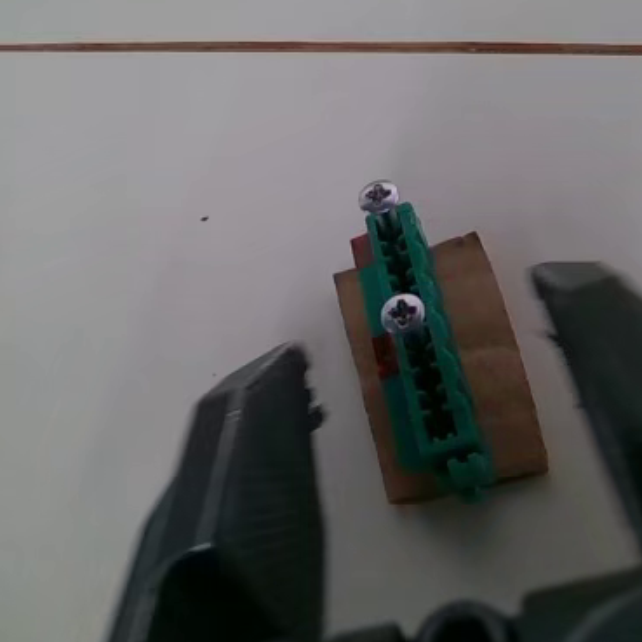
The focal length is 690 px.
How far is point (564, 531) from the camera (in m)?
0.095
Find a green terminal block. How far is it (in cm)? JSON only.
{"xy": [441, 441], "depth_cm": 8.7}
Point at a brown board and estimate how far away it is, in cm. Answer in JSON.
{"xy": [479, 322], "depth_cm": 10.3}
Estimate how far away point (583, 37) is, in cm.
13.7
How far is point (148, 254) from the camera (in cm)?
14.1
